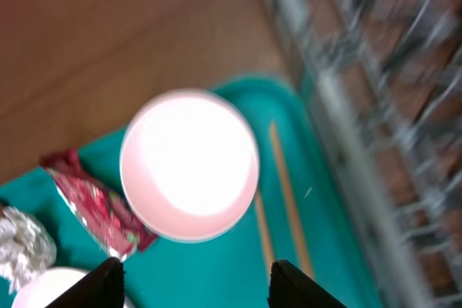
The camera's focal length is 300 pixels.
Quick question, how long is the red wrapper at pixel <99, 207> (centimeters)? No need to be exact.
13
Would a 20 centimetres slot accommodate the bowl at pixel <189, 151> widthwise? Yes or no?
Yes
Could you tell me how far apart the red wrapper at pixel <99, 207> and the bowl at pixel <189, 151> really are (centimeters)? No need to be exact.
10
